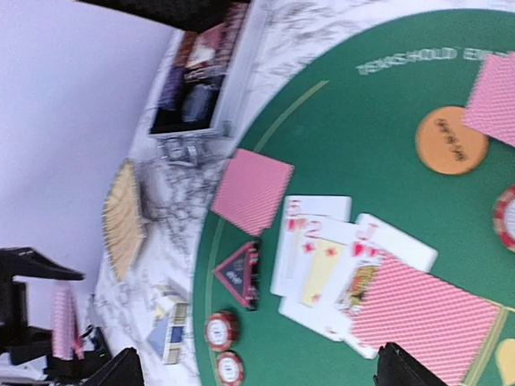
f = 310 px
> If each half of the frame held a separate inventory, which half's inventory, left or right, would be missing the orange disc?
left
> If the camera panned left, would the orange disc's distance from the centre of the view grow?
yes
